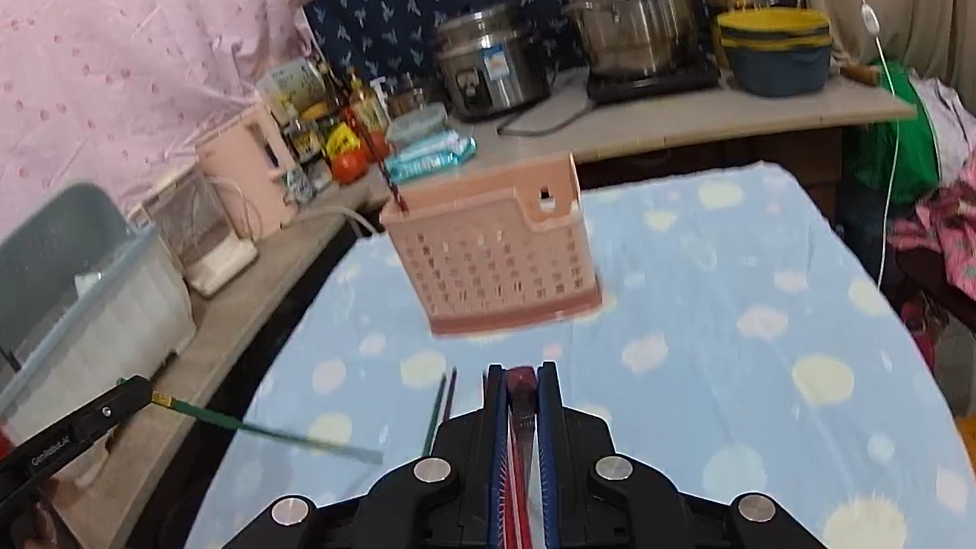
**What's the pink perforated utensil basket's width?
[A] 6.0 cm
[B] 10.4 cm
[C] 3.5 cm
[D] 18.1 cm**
[D]

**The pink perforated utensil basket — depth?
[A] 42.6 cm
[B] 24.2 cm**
[A]

